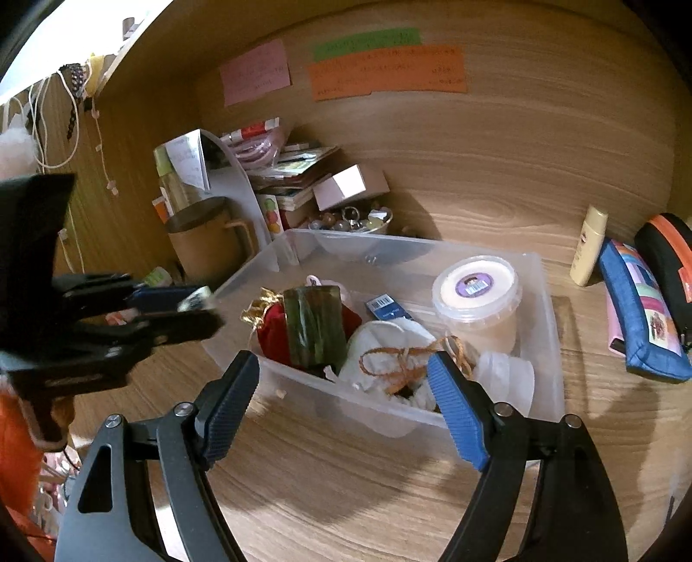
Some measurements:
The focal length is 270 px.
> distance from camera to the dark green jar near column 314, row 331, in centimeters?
18.0 cm
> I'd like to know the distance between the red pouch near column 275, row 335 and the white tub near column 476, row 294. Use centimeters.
14.7 cm
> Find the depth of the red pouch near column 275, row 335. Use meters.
0.194 m
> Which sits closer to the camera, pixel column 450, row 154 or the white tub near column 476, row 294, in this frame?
the white tub near column 476, row 294
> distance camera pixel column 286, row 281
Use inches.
11.5 in
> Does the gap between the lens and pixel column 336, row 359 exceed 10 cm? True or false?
true
